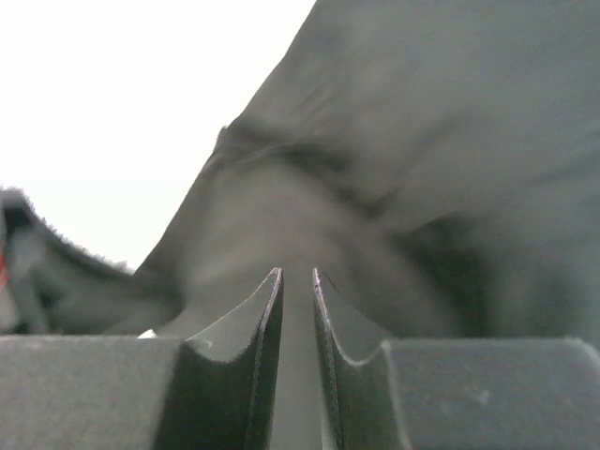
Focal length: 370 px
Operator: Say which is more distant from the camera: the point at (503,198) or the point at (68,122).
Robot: the point at (68,122)
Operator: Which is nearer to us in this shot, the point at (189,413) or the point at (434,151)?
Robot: the point at (189,413)
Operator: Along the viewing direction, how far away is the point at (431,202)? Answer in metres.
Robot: 0.195 m
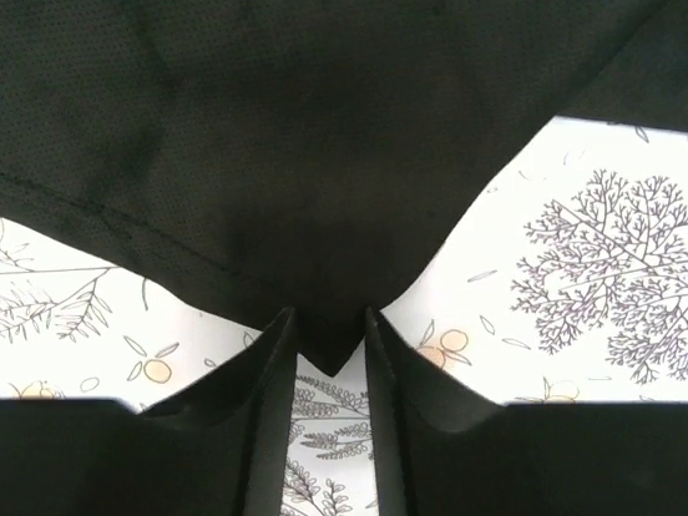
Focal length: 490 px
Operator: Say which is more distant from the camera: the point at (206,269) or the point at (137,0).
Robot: the point at (206,269)
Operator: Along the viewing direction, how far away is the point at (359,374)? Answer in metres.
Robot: 0.160 m
